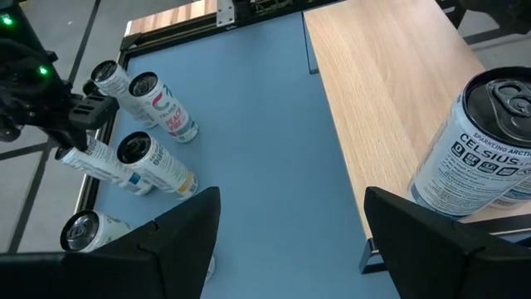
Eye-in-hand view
[request] Relative to the hand, does the Arctic Vibe can at (476, 163) fall on the left or right?
[a] left
[b] right
[reply] b
[request] Is the canned beverage at (91, 229) found on the right side of the jaws from the camera's view?
[a] Yes
[b] No
[reply] b
[request] How far is the placed can at (94, 161) from the end of the gripper fingers?
[a] 41 cm
[b] 59 cm
[reply] a
[request] How far away does the canned beverage at (91, 229) sit from the point where this was shot?
[a] 118 cm
[b] 65 cm
[c] 36 cm
[d] 20 cm
[reply] c
[request] The Arctic Vibe can at (476, 163): still ahead of the fingertips after they advance 13 cm in the direction they face?
[a] No
[b] Yes
[reply] a
